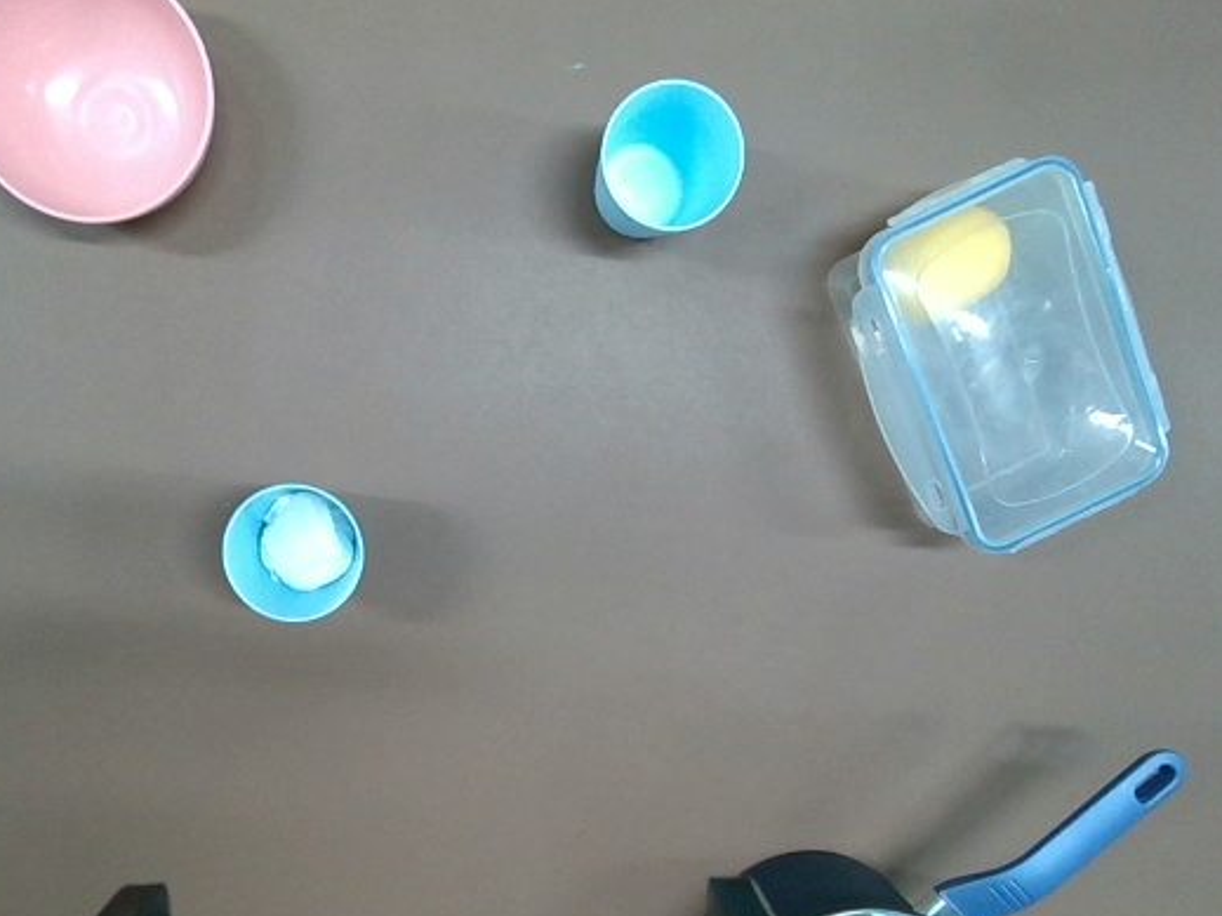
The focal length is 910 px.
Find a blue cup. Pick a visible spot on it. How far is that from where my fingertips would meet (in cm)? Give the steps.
Where the fingertips would meet: at (442, 891), depth: about 16.4 cm
Blue cup: at (672, 144), depth: about 53.8 cm
Forward = object depth - fingertip depth = 53.8 - 16.4 = 37.4 cm
Right of the fingertips: about 11.1 cm
Down from the fingertips: about -30.6 cm
Straight-line distance = sqrt(forward^2 + right^2 + down^2) = sqrt(37.4^2 + 11.1^2 + (-30.6)^2) = 49.6 cm
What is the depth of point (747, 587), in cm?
60.2
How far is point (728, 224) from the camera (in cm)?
56.1
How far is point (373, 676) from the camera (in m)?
0.59
